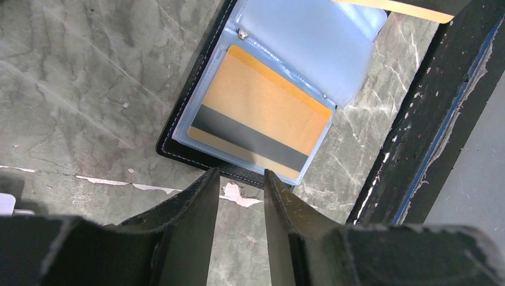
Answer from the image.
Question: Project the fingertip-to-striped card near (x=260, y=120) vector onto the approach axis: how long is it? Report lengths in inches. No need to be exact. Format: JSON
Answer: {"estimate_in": 1}

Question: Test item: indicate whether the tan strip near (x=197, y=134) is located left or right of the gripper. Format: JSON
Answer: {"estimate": "left"}

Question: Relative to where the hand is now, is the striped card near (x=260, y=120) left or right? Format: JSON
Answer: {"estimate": "right"}

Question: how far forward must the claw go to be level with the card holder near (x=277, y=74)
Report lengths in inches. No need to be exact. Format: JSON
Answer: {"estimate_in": 2}

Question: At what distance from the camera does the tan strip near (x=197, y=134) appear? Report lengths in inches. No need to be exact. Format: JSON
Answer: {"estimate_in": 5}

